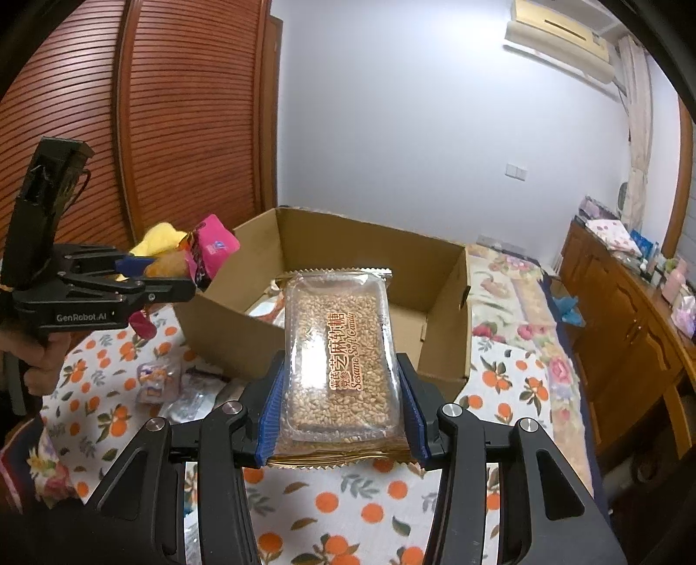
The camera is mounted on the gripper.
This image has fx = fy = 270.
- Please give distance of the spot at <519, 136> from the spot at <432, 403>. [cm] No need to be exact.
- Roughly 212cm.
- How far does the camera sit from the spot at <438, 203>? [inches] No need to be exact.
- Its depth is about 75in.
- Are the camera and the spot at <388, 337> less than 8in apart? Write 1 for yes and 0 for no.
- 1
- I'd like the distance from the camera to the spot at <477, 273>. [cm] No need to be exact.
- 110cm.
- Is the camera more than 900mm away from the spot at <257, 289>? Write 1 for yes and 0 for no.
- 0
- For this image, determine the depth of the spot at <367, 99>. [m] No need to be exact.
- Close to 1.65m.
